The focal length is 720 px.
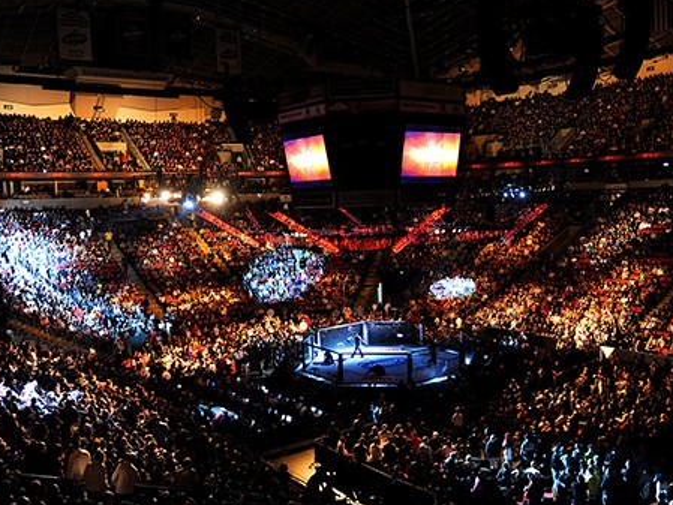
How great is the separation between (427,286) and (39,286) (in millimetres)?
16196

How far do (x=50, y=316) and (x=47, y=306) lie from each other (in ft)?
2.58

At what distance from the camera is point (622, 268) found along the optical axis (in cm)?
2644

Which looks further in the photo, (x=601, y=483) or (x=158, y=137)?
(x=158, y=137)

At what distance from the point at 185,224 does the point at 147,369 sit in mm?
18732

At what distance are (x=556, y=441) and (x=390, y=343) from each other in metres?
12.8

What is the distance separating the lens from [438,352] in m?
25.1

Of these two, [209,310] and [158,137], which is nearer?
[209,310]

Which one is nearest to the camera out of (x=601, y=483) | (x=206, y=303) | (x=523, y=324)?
(x=601, y=483)

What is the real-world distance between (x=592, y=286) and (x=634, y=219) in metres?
5.47

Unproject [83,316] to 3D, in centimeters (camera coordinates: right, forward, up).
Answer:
(-914, 2670, -233)

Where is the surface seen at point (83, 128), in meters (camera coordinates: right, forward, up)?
(-14.63, 42.81, 7.20)

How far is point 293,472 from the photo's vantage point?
52.9ft

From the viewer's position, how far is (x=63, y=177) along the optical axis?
39.0 meters

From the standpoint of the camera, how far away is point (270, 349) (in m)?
24.7

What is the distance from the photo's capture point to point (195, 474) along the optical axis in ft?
34.0

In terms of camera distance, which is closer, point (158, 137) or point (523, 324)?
point (523, 324)

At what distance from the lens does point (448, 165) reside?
19682mm

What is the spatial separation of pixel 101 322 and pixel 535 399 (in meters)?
16.6

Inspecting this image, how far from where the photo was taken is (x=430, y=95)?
18.4m

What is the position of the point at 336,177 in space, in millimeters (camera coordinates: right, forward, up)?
(6, 19408, 2009)

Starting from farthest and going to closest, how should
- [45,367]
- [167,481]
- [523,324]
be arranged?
1. [523,324]
2. [45,367]
3. [167,481]

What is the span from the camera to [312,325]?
92.7 feet
